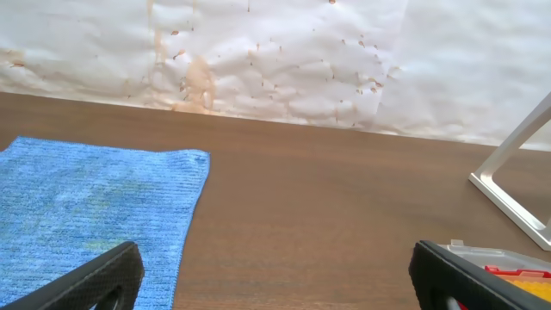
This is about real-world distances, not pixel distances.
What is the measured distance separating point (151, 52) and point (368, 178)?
477 mm

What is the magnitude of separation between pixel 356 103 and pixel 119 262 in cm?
59.5

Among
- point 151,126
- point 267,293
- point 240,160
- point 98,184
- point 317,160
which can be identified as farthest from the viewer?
point 151,126

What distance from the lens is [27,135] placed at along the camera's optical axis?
450 millimetres

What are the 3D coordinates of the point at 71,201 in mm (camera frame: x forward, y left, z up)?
(334, 238, -55)

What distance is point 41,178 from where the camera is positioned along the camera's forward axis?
0.362 meters

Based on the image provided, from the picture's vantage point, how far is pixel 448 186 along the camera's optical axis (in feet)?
1.572

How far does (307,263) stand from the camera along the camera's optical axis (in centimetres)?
30.3

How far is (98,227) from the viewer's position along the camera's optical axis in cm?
30.5

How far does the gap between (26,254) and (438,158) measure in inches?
25.88

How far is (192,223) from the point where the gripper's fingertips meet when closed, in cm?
25.8

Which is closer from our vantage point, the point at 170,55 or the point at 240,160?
the point at 240,160

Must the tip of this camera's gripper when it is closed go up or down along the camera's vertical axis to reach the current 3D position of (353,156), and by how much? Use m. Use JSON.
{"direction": "up", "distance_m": 0.036}

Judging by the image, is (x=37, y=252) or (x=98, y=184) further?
(x=98, y=184)

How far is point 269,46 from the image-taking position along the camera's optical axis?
556mm

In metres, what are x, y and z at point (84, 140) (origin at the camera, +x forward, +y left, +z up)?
(0.458, 0.305, 0.026)

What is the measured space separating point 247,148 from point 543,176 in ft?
1.945

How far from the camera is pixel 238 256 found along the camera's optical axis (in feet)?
0.986

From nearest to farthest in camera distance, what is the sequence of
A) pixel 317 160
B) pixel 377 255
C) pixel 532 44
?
pixel 377 255, pixel 317 160, pixel 532 44

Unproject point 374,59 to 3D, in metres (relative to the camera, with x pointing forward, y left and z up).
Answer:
(0.571, -0.216, 0.198)

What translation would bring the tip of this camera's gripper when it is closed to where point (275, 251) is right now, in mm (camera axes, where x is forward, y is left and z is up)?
(217, -7, -70)

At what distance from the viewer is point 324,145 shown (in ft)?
1.821

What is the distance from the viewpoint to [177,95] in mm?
595

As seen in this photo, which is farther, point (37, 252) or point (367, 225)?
point (367, 225)

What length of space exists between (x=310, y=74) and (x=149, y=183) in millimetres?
382

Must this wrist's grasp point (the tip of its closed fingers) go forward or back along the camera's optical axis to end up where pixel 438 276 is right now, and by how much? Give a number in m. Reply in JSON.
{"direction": "back", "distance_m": 0.021}

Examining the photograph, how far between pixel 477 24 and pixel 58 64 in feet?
2.758
